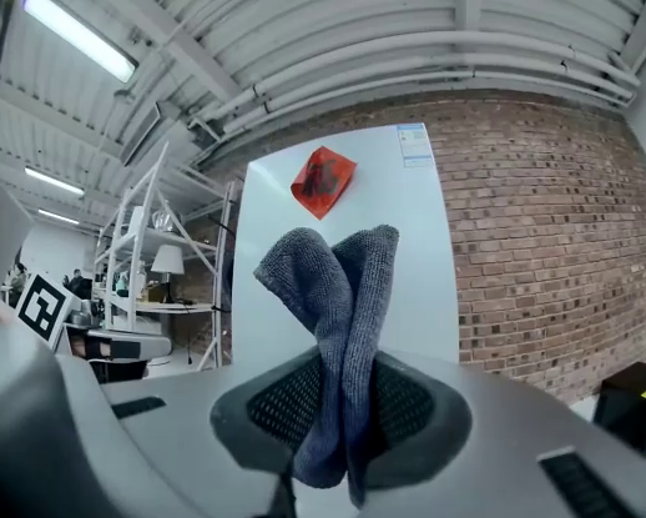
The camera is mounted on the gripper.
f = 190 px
Prompt: The point at (329, 367) to the point at (267, 343), how far? Use feet.
Response: 1.3 ft

Prompt: How far from the camera would you say the point at (329, 367) is? Use feet.
Response: 0.3 ft

Prompt: please estimate depth for the point at (267, 343)
Use feet.
Response: 1.4 ft

Prompt: The point at (505, 161) vs the point at (225, 150): is the first one nearer the camera? (Y/N)
Response: Y

